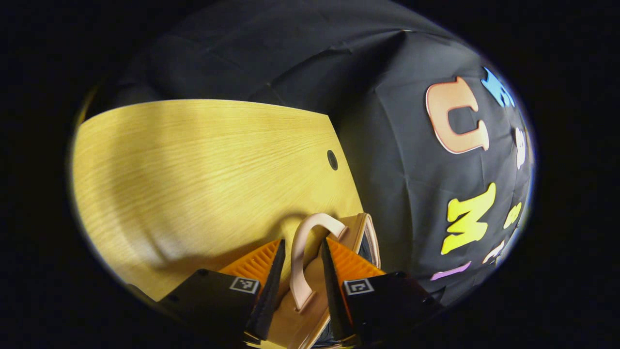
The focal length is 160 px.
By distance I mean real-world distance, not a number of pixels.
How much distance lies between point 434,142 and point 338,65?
39.3 cm

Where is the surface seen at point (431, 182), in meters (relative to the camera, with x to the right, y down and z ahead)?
(0.388, 0.024, 0.375)

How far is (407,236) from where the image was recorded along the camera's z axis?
461 millimetres

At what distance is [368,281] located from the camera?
2.29 inches

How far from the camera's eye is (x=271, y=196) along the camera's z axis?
153mm

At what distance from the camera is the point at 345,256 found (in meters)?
0.100

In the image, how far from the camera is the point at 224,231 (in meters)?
0.098

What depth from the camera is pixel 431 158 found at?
35.5 cm

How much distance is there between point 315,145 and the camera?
0.286 meters

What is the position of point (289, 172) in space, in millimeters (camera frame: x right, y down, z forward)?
(-25, -6, 194)

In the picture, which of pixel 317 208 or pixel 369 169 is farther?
pixel 369 169

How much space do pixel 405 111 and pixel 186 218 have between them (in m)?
0.509

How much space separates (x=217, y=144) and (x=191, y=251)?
99mm

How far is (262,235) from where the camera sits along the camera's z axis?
128 mm

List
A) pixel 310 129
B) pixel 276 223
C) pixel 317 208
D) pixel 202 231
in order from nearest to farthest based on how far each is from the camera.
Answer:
pixel 202 231 < pixel 276 223 < pixel 317 208 < pixel 310 129

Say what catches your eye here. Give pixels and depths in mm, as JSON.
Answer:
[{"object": "suitcase handle", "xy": [298, 256], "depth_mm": 119}]

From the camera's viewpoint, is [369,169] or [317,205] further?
[369,169]
